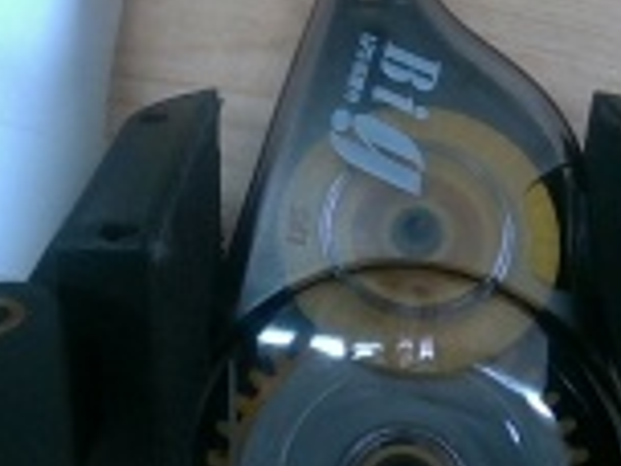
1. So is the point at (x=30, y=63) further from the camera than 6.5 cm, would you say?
Yes.
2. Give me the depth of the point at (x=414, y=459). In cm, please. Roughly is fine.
The camera is 8 cm from the point at (x=414, y=459).
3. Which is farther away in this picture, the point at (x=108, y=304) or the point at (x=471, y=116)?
The point at (x=471, y=116) is farther.
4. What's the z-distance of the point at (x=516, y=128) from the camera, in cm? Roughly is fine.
Roughly 9 cm.
